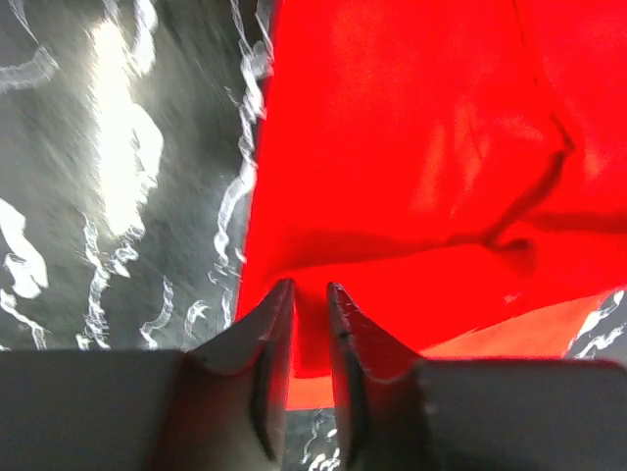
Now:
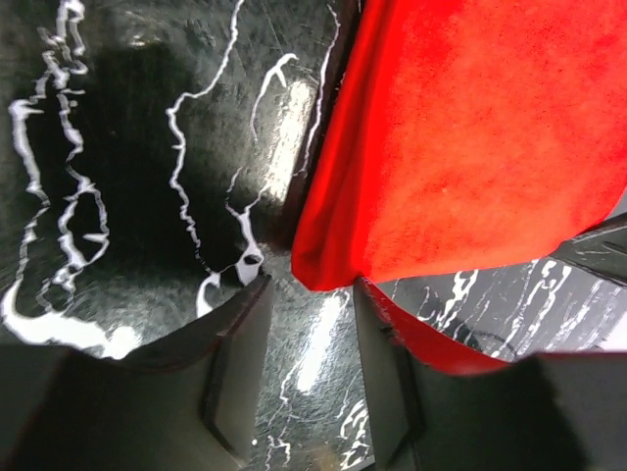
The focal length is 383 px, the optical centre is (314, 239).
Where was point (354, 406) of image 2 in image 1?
[315, 458]
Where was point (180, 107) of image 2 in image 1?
[150, 332]
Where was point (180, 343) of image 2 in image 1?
on the gripper
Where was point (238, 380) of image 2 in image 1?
on the gripper
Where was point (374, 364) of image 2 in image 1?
on the gripper
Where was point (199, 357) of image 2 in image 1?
on the gripper
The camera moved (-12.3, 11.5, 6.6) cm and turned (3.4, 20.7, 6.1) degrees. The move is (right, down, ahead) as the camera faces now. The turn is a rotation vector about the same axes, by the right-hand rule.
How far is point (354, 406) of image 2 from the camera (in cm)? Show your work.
Same point in image 1: (315, 458)
Lens distortion: small
With the camera's turn undone = (315, 458) rotated by (-3.4, -20.7, -6.1) degrees = (196, 509)
Shift in x = 196 − 354 = -158 px
Pixels from centre = 196 − 314 = -118 px
Depth = (focal length × move right − pixels from centre × move ahead) ÷ shift = (383 × (-12.3) − (-118) × 6.6) ÷ (-158) = (-4710.9 − (-778.8)) ÷ (-158) = -3932.1 ÷ (-158) = 24.9 cm
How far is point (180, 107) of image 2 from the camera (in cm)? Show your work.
Same point in image 1: (150, 332)
Lens distortion: small
With the camera's turn undone = (150, 332) rotated by (-3.4, -20.7, -6.1) degrees = (-43, 417)
Shift in y = 417 − 107 = 310 px
Pixels from centre = 417 − 239 = 178 px
Depth = (focal length × move down − pixels from centre × move ahead) ÷ shift = (383 × 11.5 − 178 × 6.6) ÷ 310 = (4404.5 − 1174.8) ÷ 310 = 3229.7 ÷ 310 = 10.4 cm
